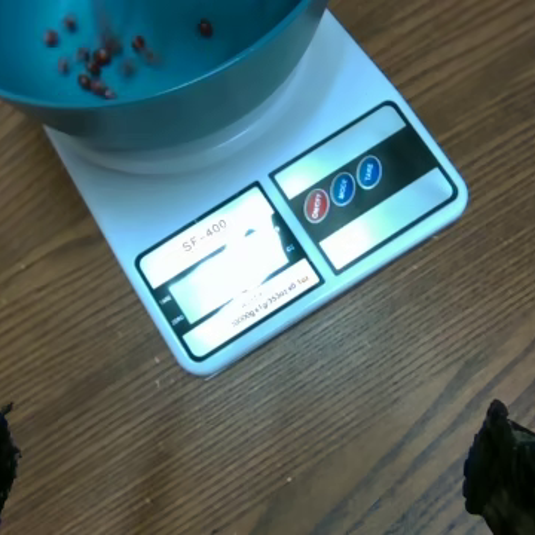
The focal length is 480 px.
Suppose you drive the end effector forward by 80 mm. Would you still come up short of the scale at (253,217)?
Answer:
yes
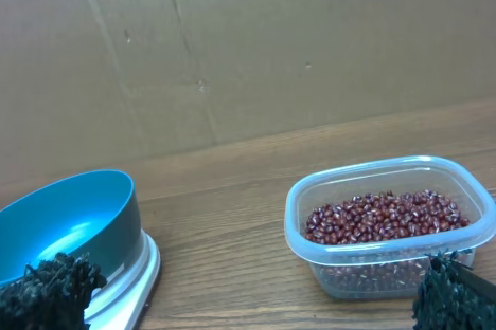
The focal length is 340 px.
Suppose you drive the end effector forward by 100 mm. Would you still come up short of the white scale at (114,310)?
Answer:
yes
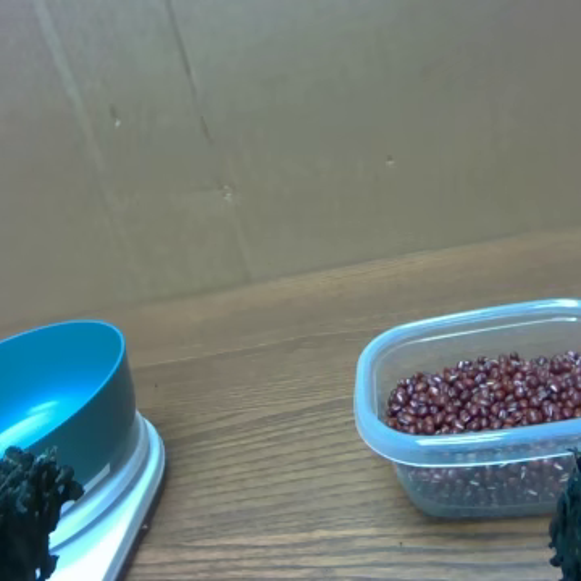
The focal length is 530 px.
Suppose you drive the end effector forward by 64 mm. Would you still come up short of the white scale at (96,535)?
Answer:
yes
